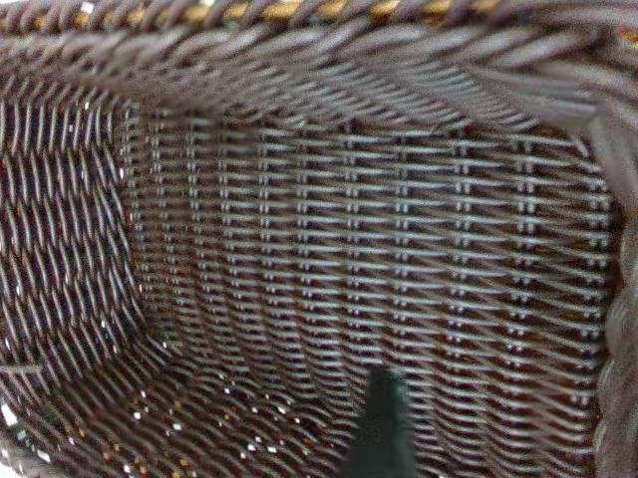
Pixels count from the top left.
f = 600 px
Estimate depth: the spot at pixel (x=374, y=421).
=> The distance from the camera to the spot at pixel (x=374, y=421) is 0.104 metres.
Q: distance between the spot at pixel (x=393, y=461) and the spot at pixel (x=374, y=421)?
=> The segment joining the spot at pixel (x=393, y=461) and the spot at pixel (x=374, y=421) has a length of 0.014 metres.
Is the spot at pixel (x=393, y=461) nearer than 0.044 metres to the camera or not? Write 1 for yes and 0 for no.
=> 0
